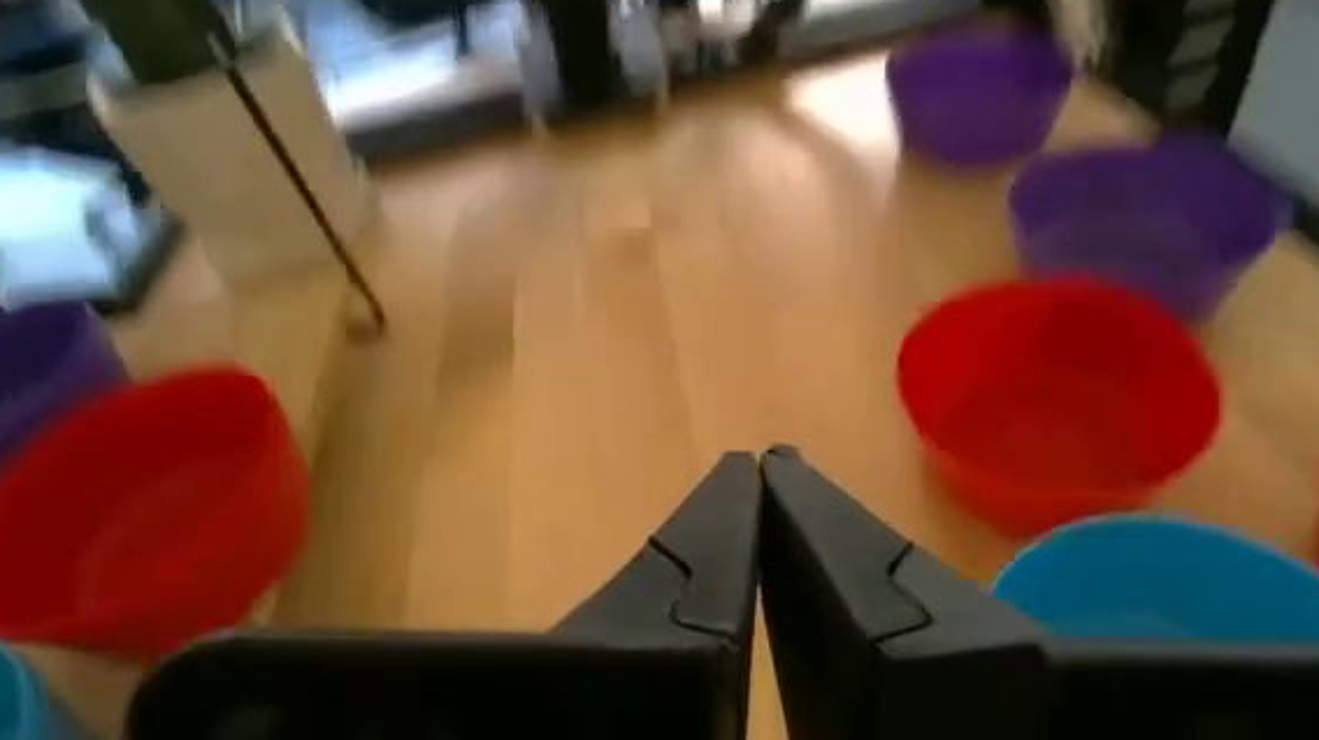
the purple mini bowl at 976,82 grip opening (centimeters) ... 10.1
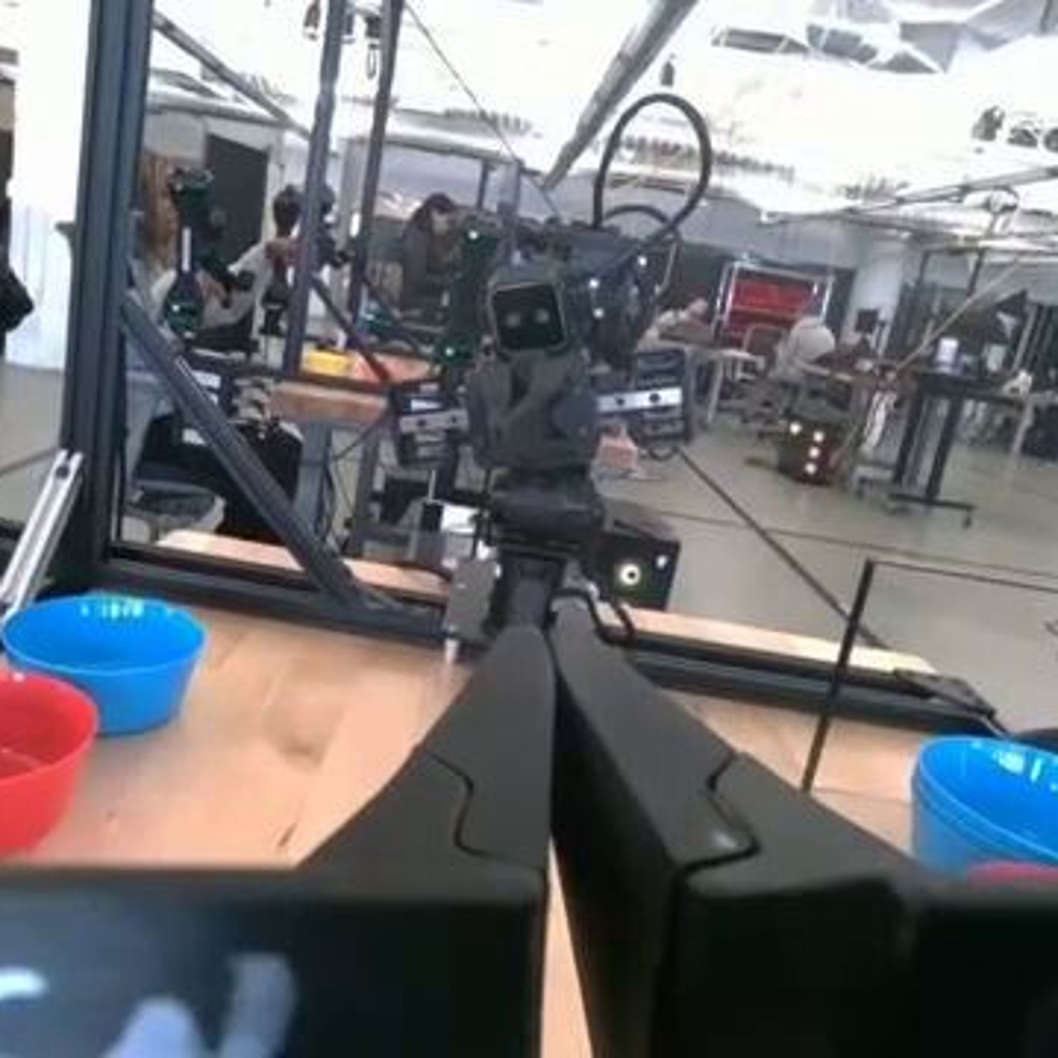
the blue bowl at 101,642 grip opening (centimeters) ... 9.9
